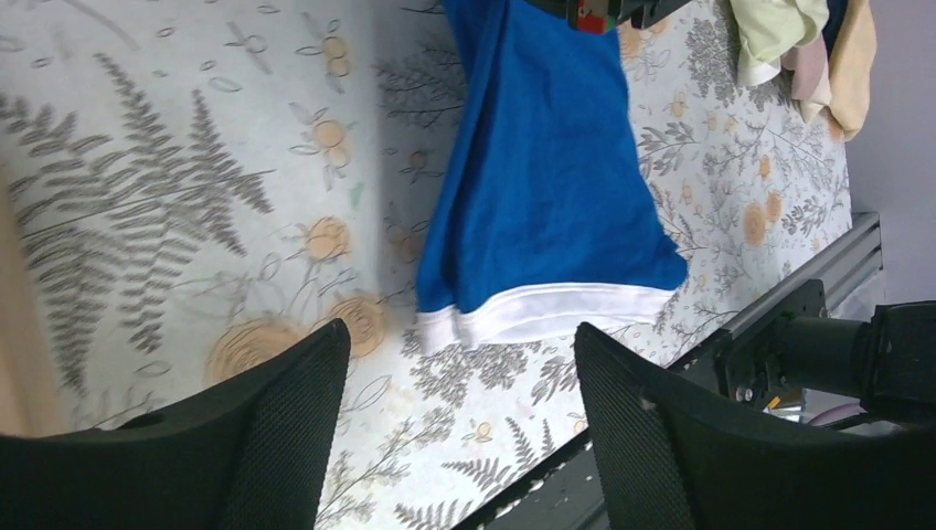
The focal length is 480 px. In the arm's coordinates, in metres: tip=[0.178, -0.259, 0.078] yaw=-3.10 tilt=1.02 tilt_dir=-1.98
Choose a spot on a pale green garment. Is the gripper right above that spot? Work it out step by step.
Pale green garment: at (782, 24)
Going straight down, the gripper lands at: (370, 313)
Offset right in the image ≈ 0.321 m
Offset up in the image ≈ 0.210 m
Image right, in the arm's axes = (cos(yaw), sin(yaw)) = (cos(-3.10), sin(-3.10)) = (-0.999, -0.042)
Image up, in the arm's axes = (-sin(yaw), cos(yaw)) = (0.042, -0.999)
Move = offset right × image right + offset up × image up = 0.321 × (-0.999, -0.042) + 0.210 × (0.042, -0.999) = (-0.312, -0.223) m
Goal = tip + move = (0.178, -0.259) + (-0.312, -0.223) = (-0.134, -0.482) m
Length of the move = √((-0.312)² + (-0.223)²) = 0.384 m
Lined up (within 0.02 m)? 0.384 ≥ 0.02, so no
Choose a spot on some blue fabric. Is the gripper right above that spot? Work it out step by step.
Blue fabric: at (544, 220)
Going straight down, the gripper lands at: (370, 313)
Offset right in the image ≈ 0.090 m
Offset up in the image ≈ 0.045 m
Image right, in the arm's axes = (cos(yaw), sin(yaw)) = (cos(-3.10), sin(-3.10)) = (-0.999, -0.042)
Image up, in the arm's axes = (-sin(yaw), cos(yaw)) = (0.042, -0.999)
Move = offset right × image right + offset up × image up = 0.090 × (-0.999, -0.042) + 0.045 × (0.042, -0.999) = (-0.088, -0.049) m
Goal = tip + move = (0.178, -0.259) + (-0.088, -0.049) = (0.090, -0.308) m
Length of the move = √((-0.088)² + (-0.049)²) = 0.101 m
Lined up (within 0.02 m)? 0.101 ≥ 0.02, so no
